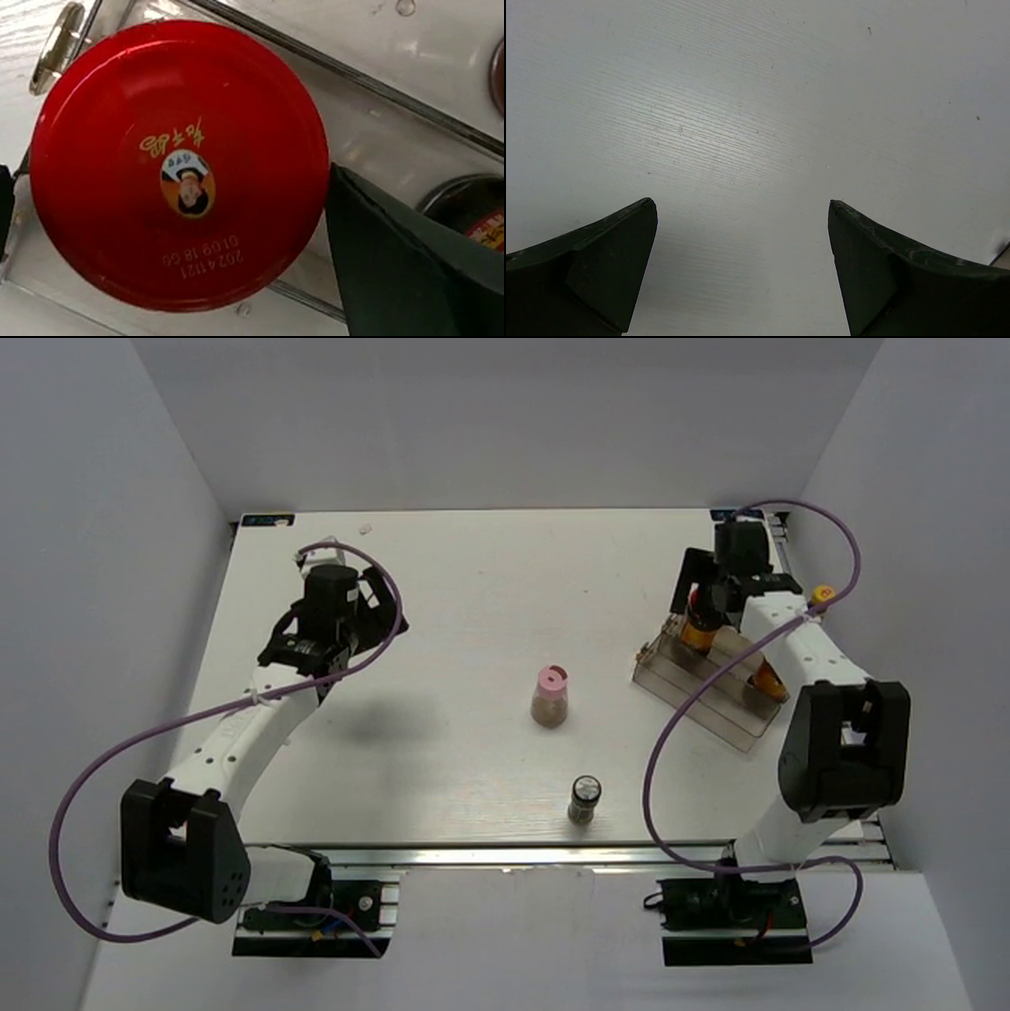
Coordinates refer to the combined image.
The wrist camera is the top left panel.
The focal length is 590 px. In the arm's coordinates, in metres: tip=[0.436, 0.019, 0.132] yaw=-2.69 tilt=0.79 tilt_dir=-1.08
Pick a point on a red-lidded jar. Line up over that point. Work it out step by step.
Red-lidded jar: at (180, 165)
Spot straight below the gripper: (167, 181)
Gap right in the image: about 0.005 m
Gap up in the image: about 0.008 m
Image right, in the arm's axes = (cos(yaw), sin(yaw)) = (cos(-2.69), sin(-2.69)) = (-0.900, -0.436)
Image up, in the arm's axes = (-sin(yaw), cos(yaw)) = (0.436, -0.900)
Move = gap right * image right + gap up * image up = 0.005 * (-0.900, -0.436) + 0.008 * (0.436, -0.900) = (-0.001, -0.009) m
Target = tip + move = (0.436, 0.019) + (-0.001, -0.009) = (0.435, 0.010) m
Distance to move = sqrt((-0.001)^2 + (-0.009)^2) = 0.009 m
Lined up to begin with (within 0.02 m)? 0.009 < 0.02, so yes
